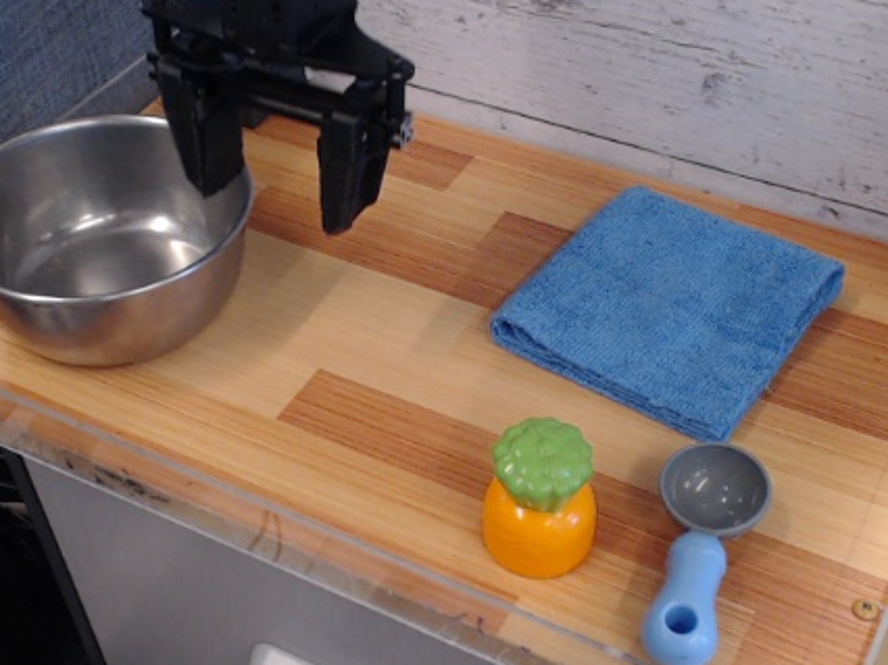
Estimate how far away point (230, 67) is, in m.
0.449
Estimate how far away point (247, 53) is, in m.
0.423
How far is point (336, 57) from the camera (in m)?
0.419
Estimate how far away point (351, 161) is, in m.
0.429
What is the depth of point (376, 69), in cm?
41.3
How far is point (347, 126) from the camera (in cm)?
42.1
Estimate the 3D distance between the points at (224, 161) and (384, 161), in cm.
6.6
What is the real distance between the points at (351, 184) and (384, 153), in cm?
2.3
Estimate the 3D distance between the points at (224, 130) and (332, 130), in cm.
6.4
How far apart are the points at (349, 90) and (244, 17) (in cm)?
4.1
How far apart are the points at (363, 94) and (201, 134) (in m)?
0.070
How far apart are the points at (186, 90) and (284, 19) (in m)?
0.052
